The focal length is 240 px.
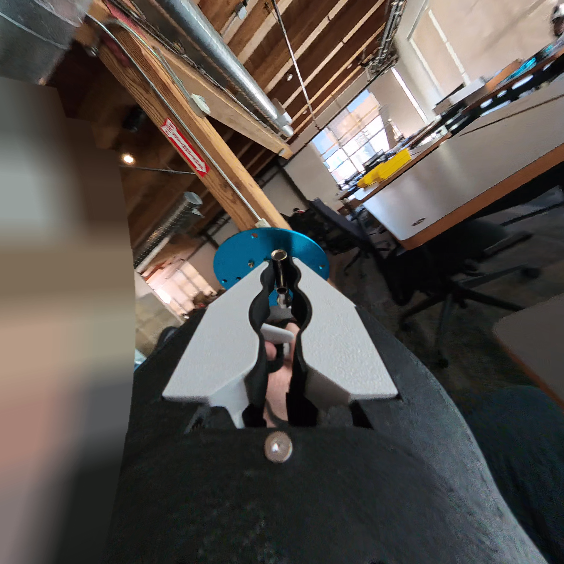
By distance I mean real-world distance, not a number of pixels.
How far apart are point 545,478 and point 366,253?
2692 millimetres

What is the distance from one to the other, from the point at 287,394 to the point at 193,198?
5180 millimetres

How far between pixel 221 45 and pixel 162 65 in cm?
115.2

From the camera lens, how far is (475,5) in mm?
4100

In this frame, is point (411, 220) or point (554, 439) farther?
point (411, 220)

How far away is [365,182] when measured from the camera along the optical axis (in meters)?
2.666

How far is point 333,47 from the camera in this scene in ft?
15.640

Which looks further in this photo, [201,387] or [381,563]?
[201,387]

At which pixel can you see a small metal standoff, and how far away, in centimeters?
(280, 268), 13.9 centimeters

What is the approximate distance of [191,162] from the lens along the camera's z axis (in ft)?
5.970

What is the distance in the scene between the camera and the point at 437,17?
4.877 meters

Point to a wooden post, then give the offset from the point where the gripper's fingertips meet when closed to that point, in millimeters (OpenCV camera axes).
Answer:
(195, 146), offset (-646, -999, 1617)

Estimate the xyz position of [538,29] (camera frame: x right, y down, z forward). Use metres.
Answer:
(3.840, -3.774, 3.537)

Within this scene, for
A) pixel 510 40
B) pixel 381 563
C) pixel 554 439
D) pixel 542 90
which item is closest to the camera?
pixel 381 563

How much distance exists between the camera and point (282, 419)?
0.278 meters

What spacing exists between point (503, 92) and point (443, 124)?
176.1 centimetres

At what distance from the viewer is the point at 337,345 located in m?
0.078

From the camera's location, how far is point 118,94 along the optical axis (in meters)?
2.500

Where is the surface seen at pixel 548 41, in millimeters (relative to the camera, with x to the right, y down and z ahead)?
(3978, -3588, 3531)
